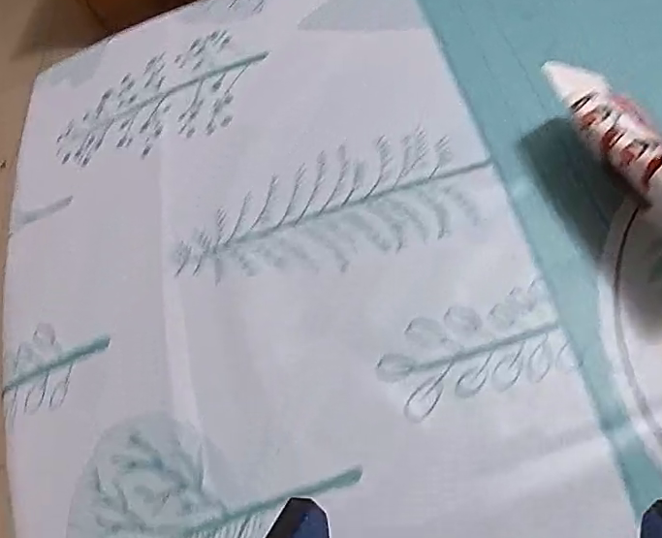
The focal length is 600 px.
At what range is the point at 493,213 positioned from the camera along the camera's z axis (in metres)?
0.23

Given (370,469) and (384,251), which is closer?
(370,469)

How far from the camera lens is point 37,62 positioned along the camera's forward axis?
1.51m

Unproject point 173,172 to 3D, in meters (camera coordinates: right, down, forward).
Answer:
(-0.076, -0.046, 0.276)

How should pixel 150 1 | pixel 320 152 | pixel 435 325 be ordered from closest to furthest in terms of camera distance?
pixel 435 325 → pixel 320 152 → pixel 150 1

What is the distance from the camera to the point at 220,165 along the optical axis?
27.1cm

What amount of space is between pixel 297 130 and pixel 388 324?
106 millimetres

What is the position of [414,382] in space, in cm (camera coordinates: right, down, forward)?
(2.9, 4.0, 20.5)

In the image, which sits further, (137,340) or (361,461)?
(137,340)

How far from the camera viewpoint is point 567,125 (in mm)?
246

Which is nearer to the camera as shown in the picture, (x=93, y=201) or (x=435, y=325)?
(x=435, y=325)

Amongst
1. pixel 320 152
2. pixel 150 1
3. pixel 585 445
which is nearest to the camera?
pixel 585 445

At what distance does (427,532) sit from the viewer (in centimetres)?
18.0

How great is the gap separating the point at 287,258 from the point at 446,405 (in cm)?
8.7

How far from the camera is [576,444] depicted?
183mm

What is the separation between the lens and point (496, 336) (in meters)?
0.21

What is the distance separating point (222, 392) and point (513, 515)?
4.48 inches

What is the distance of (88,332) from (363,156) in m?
0.14

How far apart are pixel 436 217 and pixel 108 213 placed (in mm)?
155

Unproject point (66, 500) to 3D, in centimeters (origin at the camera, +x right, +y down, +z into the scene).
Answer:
(-11.2, 8.6, 21.2)

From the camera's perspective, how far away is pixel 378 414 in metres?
0.20

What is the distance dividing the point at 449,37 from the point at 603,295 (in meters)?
0.16

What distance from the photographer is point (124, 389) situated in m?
0.23
